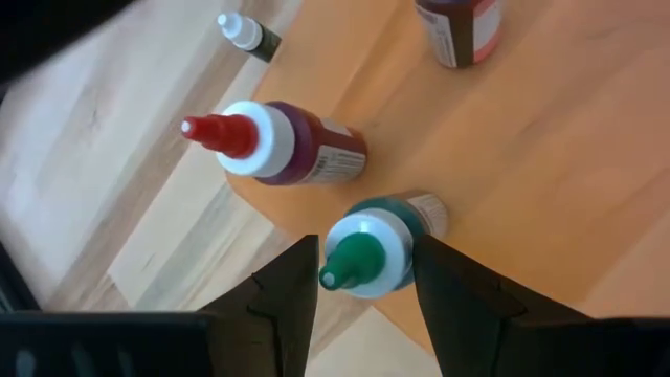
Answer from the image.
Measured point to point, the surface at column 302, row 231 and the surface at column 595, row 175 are 6.4 inches apart.
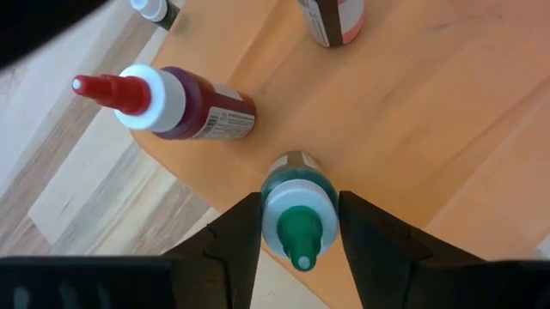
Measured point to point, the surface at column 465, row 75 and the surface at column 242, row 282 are 6.7 inches apart.
